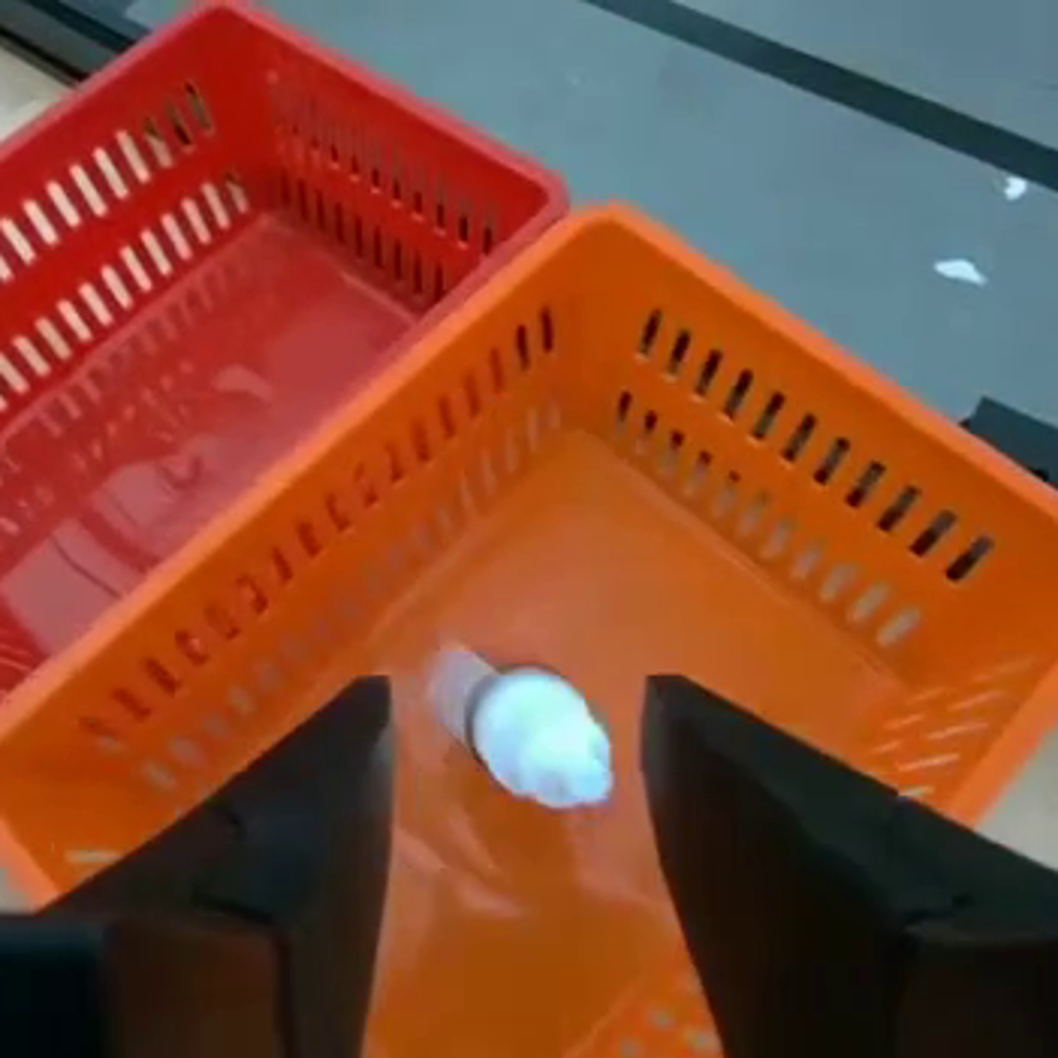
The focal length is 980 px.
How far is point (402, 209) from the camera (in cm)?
22.5
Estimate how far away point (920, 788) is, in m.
0.14
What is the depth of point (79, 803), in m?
0.17
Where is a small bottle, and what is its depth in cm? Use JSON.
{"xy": [513, 712], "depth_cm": 17.4}
